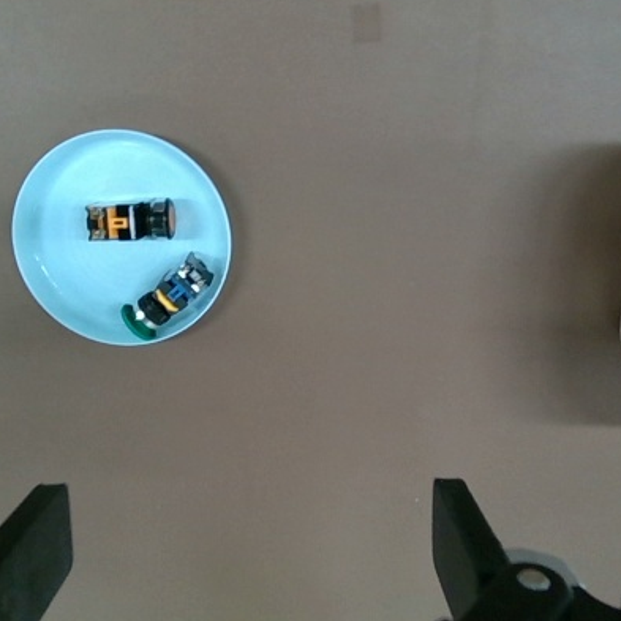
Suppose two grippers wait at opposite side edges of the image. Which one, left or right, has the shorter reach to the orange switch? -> left
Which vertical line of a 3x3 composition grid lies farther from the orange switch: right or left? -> right
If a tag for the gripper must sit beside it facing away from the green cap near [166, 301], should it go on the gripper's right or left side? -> right
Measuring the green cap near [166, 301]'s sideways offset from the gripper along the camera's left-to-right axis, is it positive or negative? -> negative
